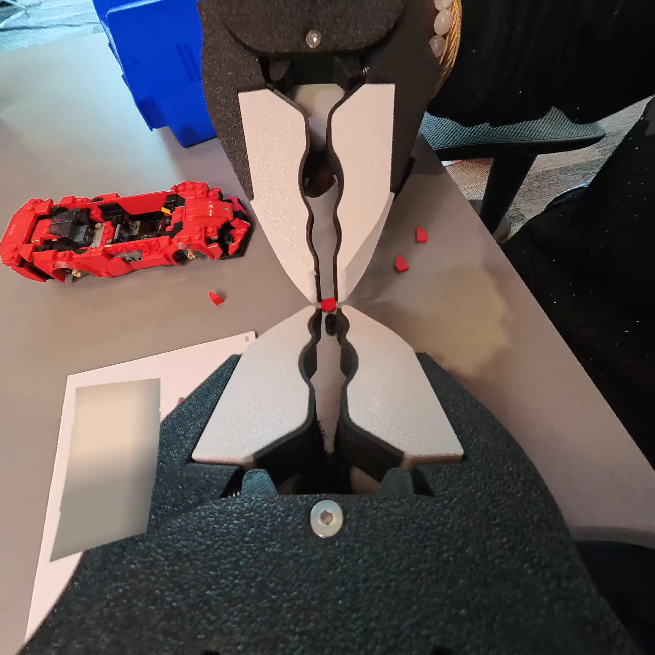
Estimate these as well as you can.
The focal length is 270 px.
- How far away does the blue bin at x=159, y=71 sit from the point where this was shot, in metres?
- 0.23 metres
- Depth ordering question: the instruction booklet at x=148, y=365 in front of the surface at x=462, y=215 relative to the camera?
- Yes
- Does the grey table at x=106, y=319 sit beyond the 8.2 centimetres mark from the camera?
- Yes
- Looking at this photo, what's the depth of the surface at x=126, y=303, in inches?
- 8 inches
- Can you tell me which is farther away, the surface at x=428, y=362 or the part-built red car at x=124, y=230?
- The part-built red car at x=124, y=230
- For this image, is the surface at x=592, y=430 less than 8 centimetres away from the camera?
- No
